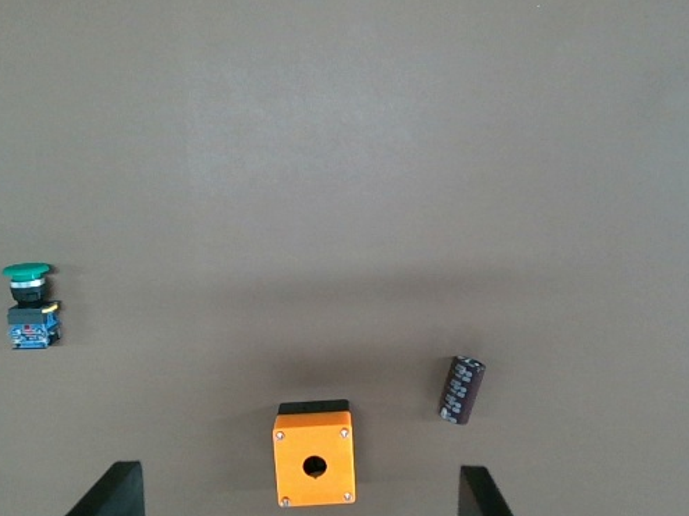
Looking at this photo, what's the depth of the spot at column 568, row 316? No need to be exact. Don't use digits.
five hundred forty millimetres
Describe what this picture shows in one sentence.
A plain grey-brown surface holds an orange box with a round hole, a dark cylinder with pale markings, and a green-topped push button on a blue base, with two dark gripper fingers at the bottom edge.
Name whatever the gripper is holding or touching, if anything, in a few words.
Nothing; the gripper is empty.
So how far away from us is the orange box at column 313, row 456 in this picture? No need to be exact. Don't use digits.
four hundred ninety-seven millimetres
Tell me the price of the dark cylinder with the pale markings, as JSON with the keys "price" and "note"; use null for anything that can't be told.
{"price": null, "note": "The price can't be told from the photo."}
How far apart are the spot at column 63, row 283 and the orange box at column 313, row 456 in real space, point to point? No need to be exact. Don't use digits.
two hundred ninety-four millimetres
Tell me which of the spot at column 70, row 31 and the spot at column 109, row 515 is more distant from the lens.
the spot at column 70, row 31
